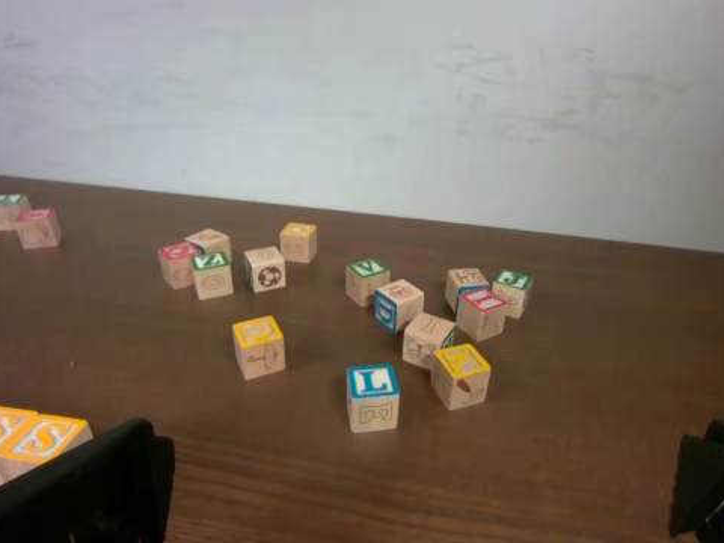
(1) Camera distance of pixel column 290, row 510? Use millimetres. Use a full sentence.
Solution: Looking through the camera, pixel column 290, row 510 is about 270 millimetres away.
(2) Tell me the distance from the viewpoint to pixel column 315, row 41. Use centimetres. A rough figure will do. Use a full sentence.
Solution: Pixel column 315, row 41 has a depth from the camera of 55 centimetres.
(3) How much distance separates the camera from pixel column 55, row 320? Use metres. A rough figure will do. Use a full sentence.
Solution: The camera sees pixel column 55, row 320 at a depth of 0.42 metres.
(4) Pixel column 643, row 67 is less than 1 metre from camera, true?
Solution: Yes.
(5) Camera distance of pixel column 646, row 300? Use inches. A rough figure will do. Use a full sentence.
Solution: Pixel column 646, row 300 lies at roughly 18 inches from the camera.
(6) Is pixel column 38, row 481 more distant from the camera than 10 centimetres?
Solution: No.
